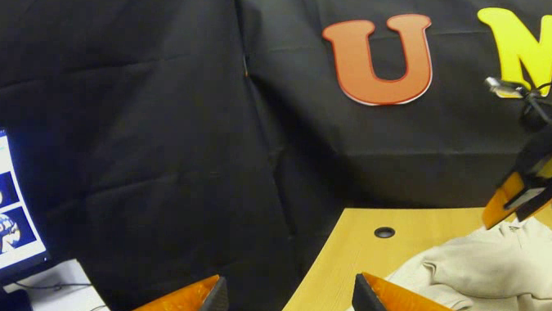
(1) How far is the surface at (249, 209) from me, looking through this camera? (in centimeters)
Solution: 79.5 centimeters
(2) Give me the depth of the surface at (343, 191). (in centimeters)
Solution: 76.9 centimeters
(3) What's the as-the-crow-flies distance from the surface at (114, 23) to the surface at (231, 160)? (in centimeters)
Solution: 55.3 centimeters
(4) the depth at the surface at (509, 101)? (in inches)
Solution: 18.1 inches
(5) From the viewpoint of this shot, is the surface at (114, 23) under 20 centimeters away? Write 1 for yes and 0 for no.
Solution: 0
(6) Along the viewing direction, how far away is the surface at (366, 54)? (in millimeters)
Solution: 639 millimeters
